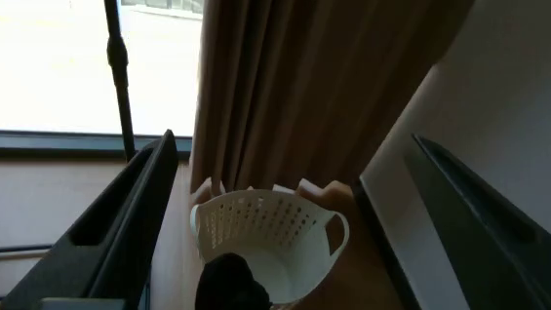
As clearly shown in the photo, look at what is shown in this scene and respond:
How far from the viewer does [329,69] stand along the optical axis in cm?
118.3

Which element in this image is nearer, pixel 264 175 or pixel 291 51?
pixel 291 51

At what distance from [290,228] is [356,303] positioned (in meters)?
0.401

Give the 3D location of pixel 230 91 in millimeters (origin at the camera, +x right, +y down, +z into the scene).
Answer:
(-147, -209, 1035)

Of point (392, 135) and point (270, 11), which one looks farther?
point (392, 135)

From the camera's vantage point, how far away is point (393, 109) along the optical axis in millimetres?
1280

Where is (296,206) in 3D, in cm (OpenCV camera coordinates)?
(7.6, 18.3, 112.2)

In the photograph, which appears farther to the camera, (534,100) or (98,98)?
(98,98)

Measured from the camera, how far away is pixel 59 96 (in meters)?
1.275

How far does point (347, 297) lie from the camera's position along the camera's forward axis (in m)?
1.225

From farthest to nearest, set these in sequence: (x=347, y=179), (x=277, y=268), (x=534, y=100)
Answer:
(x=347, y=179) → (x=277, y=268) → (x=534, y=100)

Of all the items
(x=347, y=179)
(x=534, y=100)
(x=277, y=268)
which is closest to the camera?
(x=534, y=100)

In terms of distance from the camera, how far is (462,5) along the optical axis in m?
1.015

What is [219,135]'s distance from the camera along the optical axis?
117.4 centimetres

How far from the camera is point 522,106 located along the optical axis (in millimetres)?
859

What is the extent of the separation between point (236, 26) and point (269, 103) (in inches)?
12.25

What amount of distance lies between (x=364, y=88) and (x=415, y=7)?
0.338 meters

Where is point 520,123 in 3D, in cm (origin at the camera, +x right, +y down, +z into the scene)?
(66.7, -8.6, 86.4)

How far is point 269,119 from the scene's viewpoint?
3.944 ft

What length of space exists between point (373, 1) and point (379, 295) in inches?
43.16

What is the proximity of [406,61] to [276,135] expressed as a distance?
22.27 inches

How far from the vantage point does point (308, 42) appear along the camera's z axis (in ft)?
3.406

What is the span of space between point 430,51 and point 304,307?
102.9 centimetres
